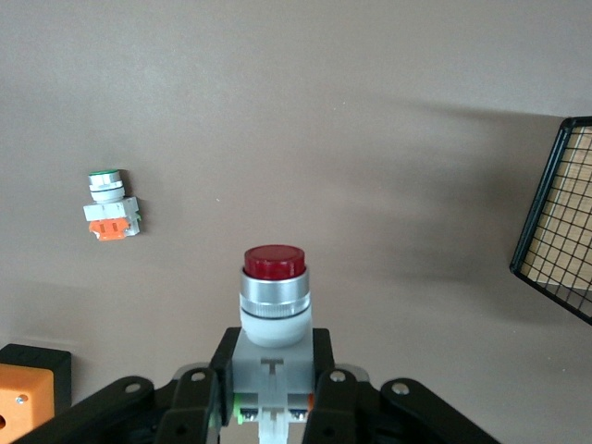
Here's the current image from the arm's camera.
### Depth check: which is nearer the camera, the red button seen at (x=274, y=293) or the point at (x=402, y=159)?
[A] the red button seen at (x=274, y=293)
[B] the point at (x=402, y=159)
A

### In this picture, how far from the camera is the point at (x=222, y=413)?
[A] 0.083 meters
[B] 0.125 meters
B

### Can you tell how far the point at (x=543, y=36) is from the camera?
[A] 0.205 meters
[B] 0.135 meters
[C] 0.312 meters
C

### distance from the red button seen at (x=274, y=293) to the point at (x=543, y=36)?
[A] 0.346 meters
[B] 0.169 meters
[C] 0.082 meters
A

